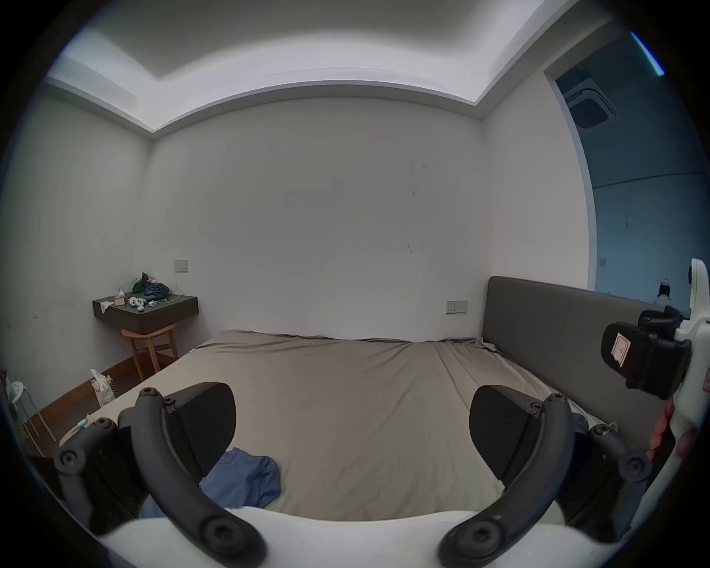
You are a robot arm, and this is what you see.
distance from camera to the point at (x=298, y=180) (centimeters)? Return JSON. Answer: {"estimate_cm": 130.2}
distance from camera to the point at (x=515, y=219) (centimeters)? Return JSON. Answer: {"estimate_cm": 111.2}
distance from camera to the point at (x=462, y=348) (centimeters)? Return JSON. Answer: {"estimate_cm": 129.2}
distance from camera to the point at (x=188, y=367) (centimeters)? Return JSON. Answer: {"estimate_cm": 81.8}
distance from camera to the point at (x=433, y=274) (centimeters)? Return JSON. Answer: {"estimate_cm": 139.5}
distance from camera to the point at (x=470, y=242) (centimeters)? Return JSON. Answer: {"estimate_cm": 136.8}
